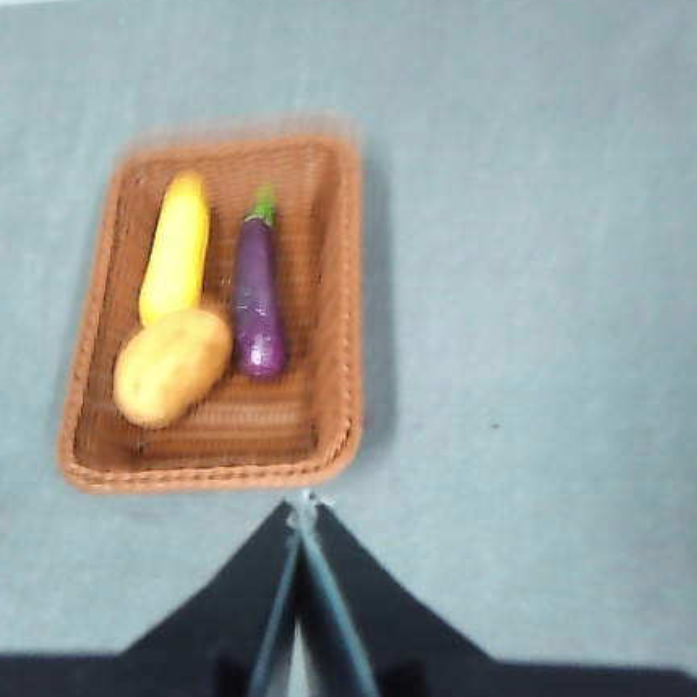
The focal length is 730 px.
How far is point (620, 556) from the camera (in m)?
0.446
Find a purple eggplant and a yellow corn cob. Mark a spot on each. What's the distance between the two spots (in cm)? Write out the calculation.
Purple eggplant: pixel (256, 297), depth ≈ 50.6 cm
Yellow corn cob: pixel (174, 247), depth ≈ 53.8 cm
Offset across the image ≈ 7.5 cm
Depth offset = 53.8 - 50.6 = 3.2 cm
Straight-line distance = √(offset across the image² + depth offset²) = √(7.5² + 3.2²) = 8.2 cm
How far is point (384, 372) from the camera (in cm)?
52.6
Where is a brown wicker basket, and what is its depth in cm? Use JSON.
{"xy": [329, 313], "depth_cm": 50.4}
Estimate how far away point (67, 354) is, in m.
0.569
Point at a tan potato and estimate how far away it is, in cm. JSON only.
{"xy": [171, 365], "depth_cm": 47.1}
